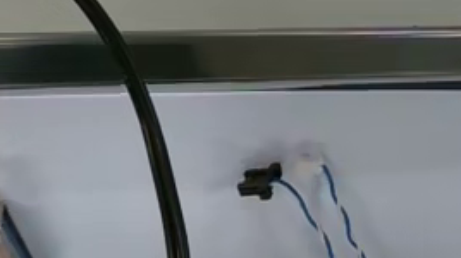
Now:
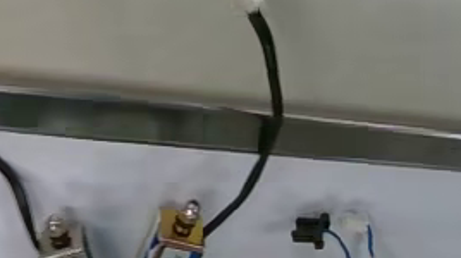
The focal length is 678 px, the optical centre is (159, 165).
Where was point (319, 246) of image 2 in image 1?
[265, 197]
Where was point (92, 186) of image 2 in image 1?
[7, 160]
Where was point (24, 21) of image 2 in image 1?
out of view
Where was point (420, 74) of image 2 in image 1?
out of view
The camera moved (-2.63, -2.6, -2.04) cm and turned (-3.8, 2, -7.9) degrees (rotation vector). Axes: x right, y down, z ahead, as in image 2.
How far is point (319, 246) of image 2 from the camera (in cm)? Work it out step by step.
In image 1: (265, 197)
Lens distortion: small
Without the rotation = (265, 197) rotated by (3.8, -2, 7.9) degrees = (239, 165)
Shift in y = 165 - 246 = -81 px
Pixels from centre = 165 - 165 = 0 px
Depth = (focal length * move down - pixels from centre * move ahead) / shift = (678 * (-2.6) - 0 * (-2.04)) / (-81) = (-1762.8 - 0) / (-81) = -1762.8 / (-81) = 21.8 cm
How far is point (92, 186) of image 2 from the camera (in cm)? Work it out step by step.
In image 1: (7, 160)
Lens distortion: small
Without the rotation = (7, 160) rotated by (3.8, -2, 7.9) degrees = (-13, 92)
Shift in x = -13 - 92 = -105 px
Pixels from centre = -13 - 159 = -172 px
Depth = (focal length * move right - pixels from centre * move ahead) / shift = (678 * (-2.63) - (-172) * (-2.04)) / (-105) = (-1783.14 - 350.88) / (-105) = -2134.02 / (-105) = 20.3 cm
